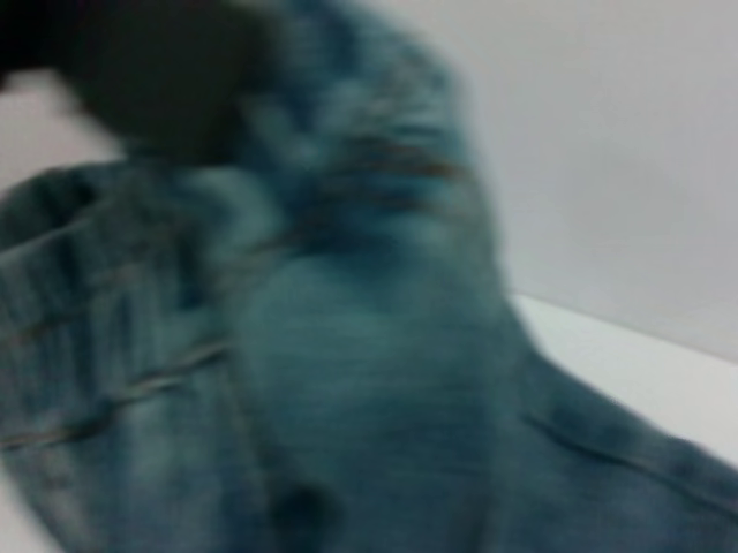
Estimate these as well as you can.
sensor-to-spot at (x=703, y=206) distance ... 32.8 centimetres
estimated 3D distance, the spot at (x=589, y=209) to the spot at (x=563, y=166) ... 2.7 centimetres
estimated depth of the spot at (x=589, y=209) ... 36.9 centimetres
viewer distance to the spot at (x=563, y=166) ... 36.6 centimetres
the spot at (x=632, y=43) → the spot at (x=8, y=130) length ... 69.9 centimetres
the spot at (x=8, y=130) depth estimate ... 77.6 centimetres
